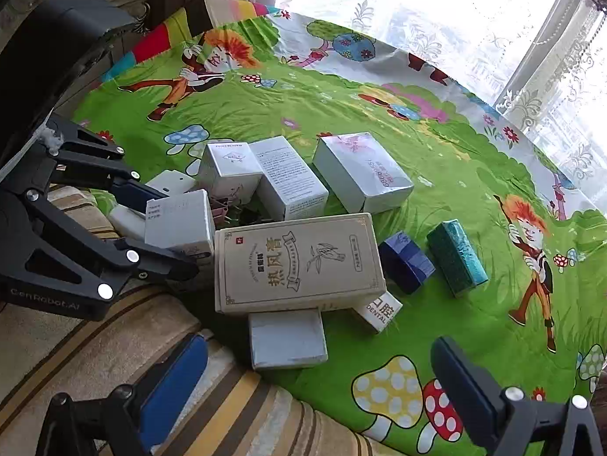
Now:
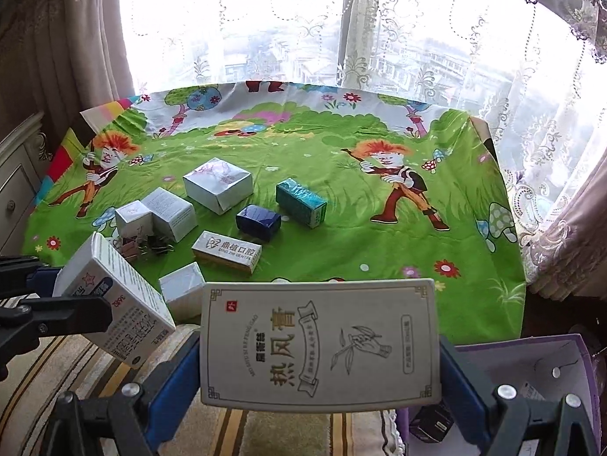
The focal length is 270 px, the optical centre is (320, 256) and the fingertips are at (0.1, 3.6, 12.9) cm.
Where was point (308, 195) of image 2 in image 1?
[473, 258]
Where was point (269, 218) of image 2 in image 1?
[424, 268]
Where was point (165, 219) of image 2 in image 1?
[282, 198]
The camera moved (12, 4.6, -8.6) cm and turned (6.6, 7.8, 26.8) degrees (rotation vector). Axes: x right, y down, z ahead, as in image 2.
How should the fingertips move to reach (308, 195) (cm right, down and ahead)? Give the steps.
Same point in image 1: (473, 258)
Lens distortion: too large to triangulate
Depth by eye ≈ 32.9 cm
Right of the camera = (x - centre x) * depth / focal length = (308 - 320) * 32.9 / 270 = -1.5 cm
Down from the camera = (y - centre y) * depth / focal length = (195 - 256) * 32.9 / 270 = -7.4 cm
Offset = (right, down, depth) - fingertips = (-1.5, -7.4, 32.9) - (0.1, 3.6, 12.9) = (-1.6, -11.0, 20.0) cm
Between the fingers? no
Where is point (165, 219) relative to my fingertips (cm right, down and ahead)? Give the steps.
Same point in image 1: (282, 198)
Lens distortion: too large to triangulate
Depth by eye ≈ 28.6 cm
Right of the camera ≈ -18.7 cm
Down from the camera ≈ -4.4 cm
Offset = (right, down, depth) - fingertips = (-18.7, -4.4, 28.6) - (0.1, 3.6, 12.9) = (-18.8, -8.0, 15.7) cm
Between the fingers? no
